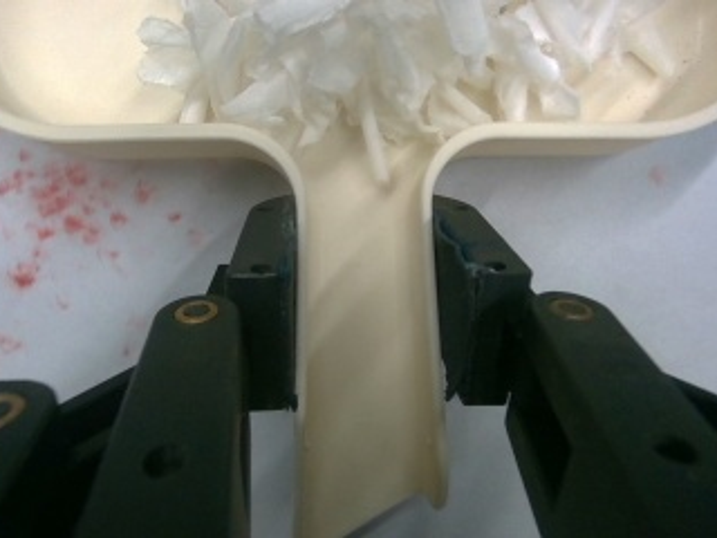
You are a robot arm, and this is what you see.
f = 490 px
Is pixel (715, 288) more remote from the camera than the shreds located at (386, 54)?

yes

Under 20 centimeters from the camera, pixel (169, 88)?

yes

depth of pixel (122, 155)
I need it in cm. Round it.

around 10 centimeters

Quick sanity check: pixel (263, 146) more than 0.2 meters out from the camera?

no

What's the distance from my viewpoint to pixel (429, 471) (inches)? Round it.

around 4 inches

